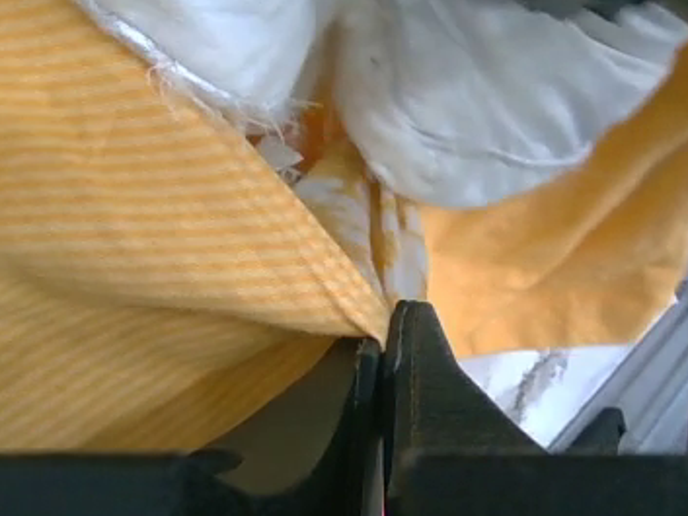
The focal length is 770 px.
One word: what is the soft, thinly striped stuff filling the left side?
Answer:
Fabric
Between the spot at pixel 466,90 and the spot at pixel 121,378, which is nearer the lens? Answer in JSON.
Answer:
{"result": "spot at pixel 121,378"}
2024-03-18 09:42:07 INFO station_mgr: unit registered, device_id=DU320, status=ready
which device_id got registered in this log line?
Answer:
DU320
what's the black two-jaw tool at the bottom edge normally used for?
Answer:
Gripping and picking up objects
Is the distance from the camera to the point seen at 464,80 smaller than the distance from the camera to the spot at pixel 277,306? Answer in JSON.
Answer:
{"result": false}
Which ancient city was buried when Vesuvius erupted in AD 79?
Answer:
Pompeii was buried by the eruption, along with nearby towns such as Herculaneum.
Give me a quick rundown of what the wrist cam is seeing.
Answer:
A black two-jaw gripper at the bottom is closed on or right against a yellow-orange striped cloth. Puffy white fabric with a frayed edge sits at the top, and plainer orange cloth lies to the right. A bit of white surface with a grey mark shows at the lower right.
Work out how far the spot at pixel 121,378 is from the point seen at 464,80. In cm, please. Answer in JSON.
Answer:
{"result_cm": 9.1}
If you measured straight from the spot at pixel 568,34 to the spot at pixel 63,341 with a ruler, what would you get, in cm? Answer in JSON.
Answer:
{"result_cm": 11.4}
